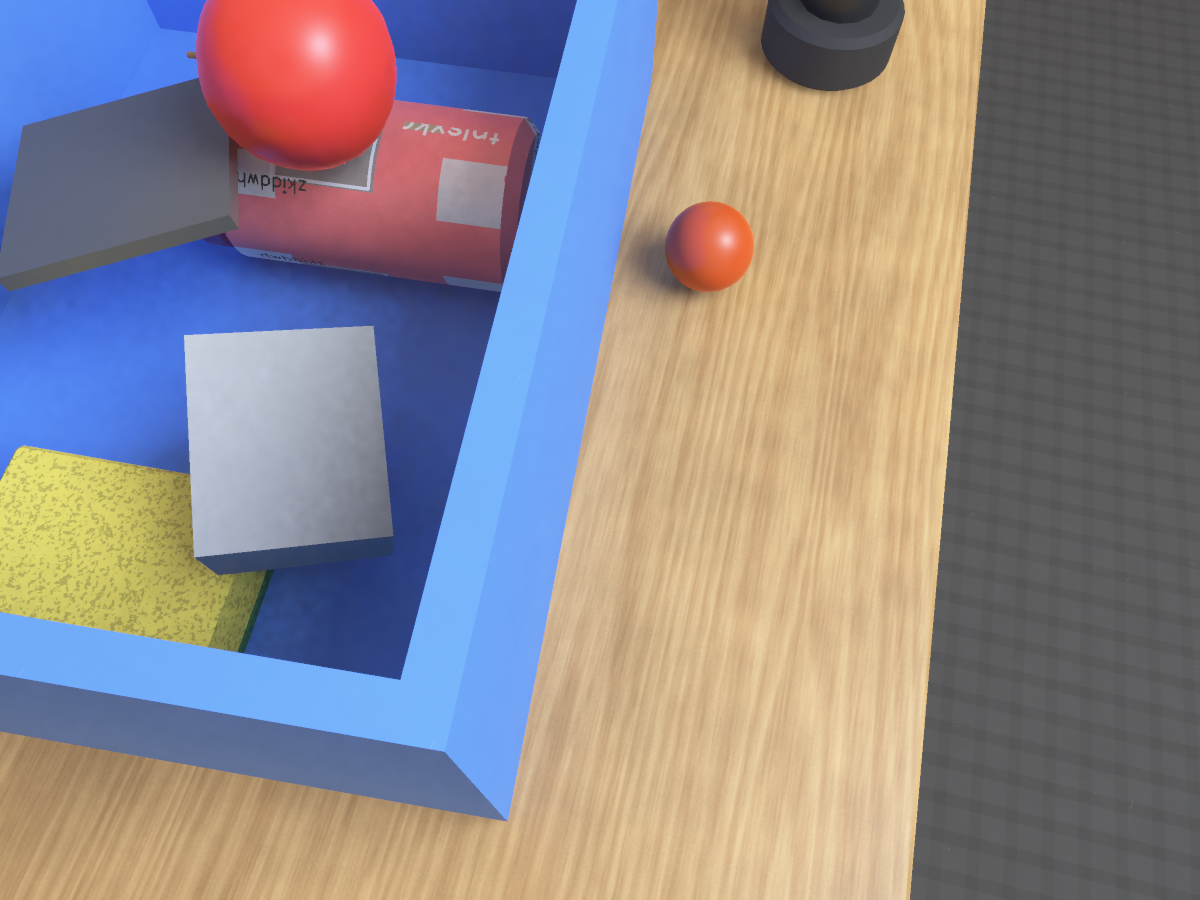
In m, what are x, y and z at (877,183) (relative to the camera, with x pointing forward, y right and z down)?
(0.490, 0.148, -0.142)

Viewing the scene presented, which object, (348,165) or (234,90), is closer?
(234,90)

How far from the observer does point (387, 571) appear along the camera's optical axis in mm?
386

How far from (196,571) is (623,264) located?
0.805 feet

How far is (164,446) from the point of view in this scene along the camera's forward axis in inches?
16.18

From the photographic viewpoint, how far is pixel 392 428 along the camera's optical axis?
1.366 ft

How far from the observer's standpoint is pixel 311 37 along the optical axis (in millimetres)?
321

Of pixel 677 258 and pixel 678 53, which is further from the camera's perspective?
pixel 678 53

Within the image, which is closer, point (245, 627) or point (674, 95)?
point (245, 627)

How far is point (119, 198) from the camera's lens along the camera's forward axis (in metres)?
0.363

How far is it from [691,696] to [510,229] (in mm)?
209

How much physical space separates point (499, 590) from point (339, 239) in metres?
0.230

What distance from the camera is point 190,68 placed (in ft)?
1.700

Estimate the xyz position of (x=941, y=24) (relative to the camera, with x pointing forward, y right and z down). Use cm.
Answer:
(54.6, 20.4, -25.4)

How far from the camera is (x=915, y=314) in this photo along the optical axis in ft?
1.482

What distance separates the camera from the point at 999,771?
1.203 m

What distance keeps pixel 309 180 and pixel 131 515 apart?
15.6 cm

